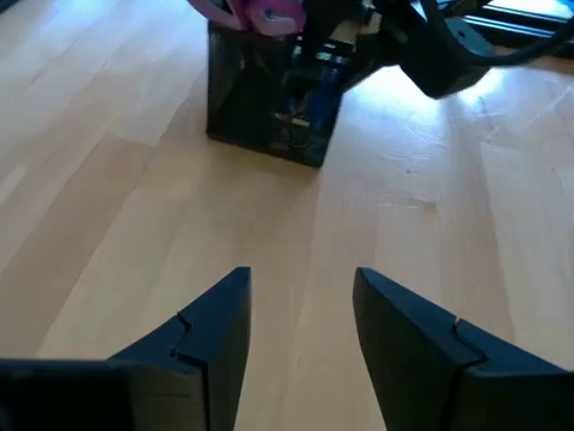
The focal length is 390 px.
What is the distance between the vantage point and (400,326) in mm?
74

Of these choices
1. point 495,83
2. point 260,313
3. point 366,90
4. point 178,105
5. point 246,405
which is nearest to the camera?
point 246,405

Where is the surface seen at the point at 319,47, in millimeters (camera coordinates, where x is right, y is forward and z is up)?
(21, 255, 110)

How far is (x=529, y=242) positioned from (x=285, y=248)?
0.645 ft

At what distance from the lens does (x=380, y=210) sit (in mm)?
314

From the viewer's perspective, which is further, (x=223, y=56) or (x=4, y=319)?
(x=223, y=56)

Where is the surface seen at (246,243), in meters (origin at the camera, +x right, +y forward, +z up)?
(-0.029, 0.274, -0.020)

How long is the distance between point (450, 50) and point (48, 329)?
0.28 metres

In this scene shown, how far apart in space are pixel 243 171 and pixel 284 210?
5.0 cm

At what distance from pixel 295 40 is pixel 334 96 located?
5.5 centimetres

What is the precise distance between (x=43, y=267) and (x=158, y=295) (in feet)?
0.25

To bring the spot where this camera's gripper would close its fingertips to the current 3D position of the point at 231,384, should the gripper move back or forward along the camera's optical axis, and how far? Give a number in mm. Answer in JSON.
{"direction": "back", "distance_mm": 31}

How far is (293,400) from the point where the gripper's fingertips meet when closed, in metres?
0.14

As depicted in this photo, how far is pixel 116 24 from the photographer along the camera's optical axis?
42.7cm

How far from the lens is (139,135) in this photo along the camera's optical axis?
1.062 ft

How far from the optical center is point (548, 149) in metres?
0.40

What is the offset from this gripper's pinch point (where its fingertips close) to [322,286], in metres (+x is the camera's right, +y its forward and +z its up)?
(0.021, 0.154, -0.028)

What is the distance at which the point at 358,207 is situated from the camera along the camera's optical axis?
31.2 centimetres

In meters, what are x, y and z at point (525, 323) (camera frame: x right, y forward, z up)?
(0.161, 0.272, -0.074)

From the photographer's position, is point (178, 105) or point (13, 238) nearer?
point (13, 238)

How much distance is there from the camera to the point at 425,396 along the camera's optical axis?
0.217 ft

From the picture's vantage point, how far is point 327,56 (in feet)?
0.86

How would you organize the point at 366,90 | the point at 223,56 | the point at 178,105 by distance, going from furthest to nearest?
the point at 366,90, the point at 178,105, the point at 223,56

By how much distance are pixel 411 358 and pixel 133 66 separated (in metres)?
0.40

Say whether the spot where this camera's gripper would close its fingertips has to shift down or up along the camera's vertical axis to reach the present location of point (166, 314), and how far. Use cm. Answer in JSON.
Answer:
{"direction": "down", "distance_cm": 4.1}

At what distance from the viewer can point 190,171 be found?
30.8 centimetres

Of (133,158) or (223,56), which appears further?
(133,158)
